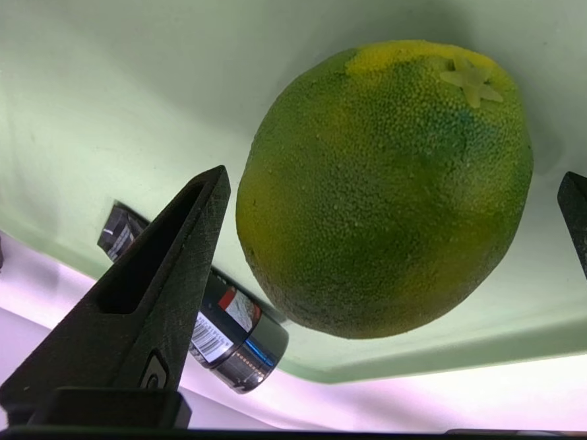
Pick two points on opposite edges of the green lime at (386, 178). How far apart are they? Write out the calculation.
Real size ≈ 6.3 cm
Endpoints: (341, 337), (426, 41)
Size in pixels = √((426 - 341)² + (337 - 41)²) = 308 px
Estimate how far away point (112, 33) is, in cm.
13.5
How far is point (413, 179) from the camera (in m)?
0.07
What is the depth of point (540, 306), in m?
0.18
